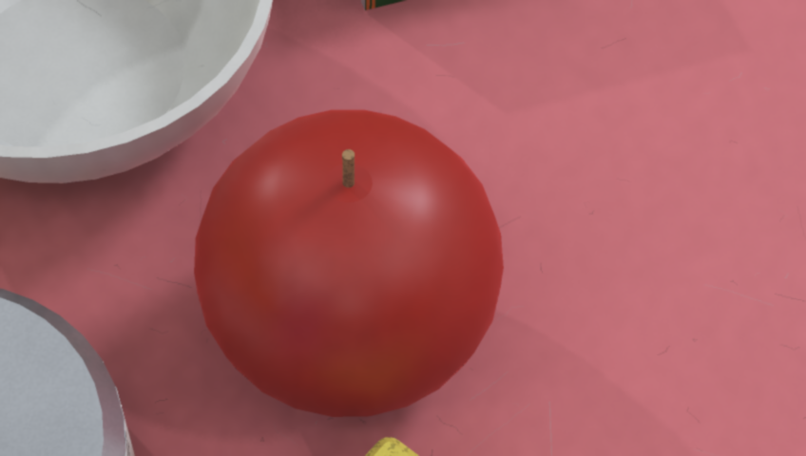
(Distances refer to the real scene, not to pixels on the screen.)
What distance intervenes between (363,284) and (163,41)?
132 millimetres

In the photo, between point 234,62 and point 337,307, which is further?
point 234,62

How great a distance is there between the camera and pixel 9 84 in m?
0.422

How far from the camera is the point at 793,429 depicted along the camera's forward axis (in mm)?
377

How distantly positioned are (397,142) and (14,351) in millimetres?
93

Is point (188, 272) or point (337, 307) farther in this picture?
point (188, 272)

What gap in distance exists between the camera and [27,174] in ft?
1.231

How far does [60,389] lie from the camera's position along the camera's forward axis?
339 millimetres

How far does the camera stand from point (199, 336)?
0.387 metres

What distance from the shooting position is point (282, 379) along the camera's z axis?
0.341m

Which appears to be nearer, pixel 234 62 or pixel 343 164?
pixel 343 164

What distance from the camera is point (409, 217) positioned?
1.094ft

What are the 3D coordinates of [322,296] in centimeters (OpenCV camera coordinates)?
(-1.6, 1.4, 32.9)

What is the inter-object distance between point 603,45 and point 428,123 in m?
0.055

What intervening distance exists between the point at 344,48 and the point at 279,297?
0.402 feet

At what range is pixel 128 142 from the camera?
370 mm

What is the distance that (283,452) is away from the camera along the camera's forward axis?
0.371 meters

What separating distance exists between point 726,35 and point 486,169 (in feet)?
0.268

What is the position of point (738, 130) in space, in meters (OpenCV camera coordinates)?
(0.089, -0.026, 0.424)

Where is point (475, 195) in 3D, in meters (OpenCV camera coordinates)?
(0.016, -0.007, 0.348)

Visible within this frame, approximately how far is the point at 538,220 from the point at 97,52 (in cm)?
12.6
